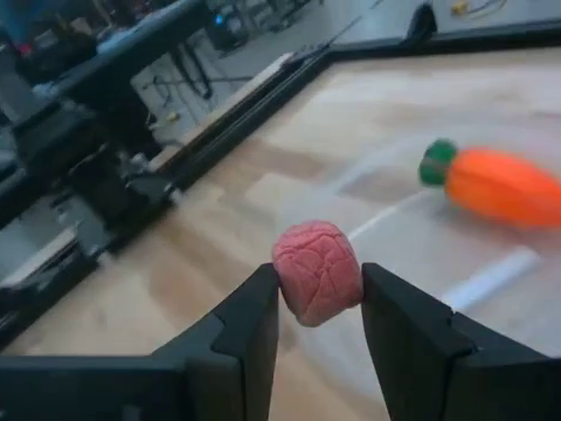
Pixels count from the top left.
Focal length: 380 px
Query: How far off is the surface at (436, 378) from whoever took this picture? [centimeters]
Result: 6.3 cm
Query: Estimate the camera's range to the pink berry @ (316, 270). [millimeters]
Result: 96 mm
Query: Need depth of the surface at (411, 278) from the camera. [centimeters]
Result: 23.4 cm
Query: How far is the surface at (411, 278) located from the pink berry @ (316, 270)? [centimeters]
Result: 15.9 cm
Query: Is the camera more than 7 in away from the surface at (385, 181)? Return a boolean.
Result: true
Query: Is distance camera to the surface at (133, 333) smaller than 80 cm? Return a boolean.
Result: true
